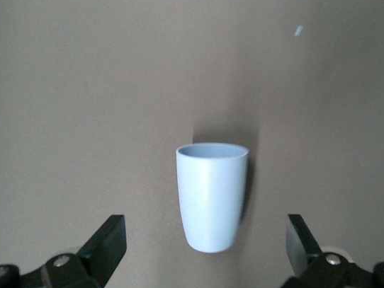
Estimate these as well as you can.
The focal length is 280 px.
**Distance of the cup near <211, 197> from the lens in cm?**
27.4

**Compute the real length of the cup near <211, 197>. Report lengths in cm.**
12.3

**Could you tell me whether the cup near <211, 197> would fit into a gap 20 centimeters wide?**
Yes

